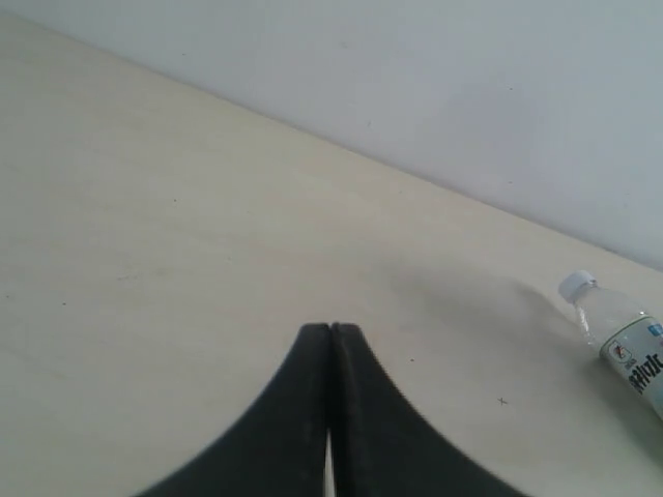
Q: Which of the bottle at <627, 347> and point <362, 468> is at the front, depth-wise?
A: point <362, 468>
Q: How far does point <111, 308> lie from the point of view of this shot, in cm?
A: 33.3 cm
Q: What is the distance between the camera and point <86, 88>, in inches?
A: 21.0 in
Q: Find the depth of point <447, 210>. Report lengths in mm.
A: 701 mm
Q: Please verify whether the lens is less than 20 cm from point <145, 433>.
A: no
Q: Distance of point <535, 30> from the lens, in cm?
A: 64.3 cm
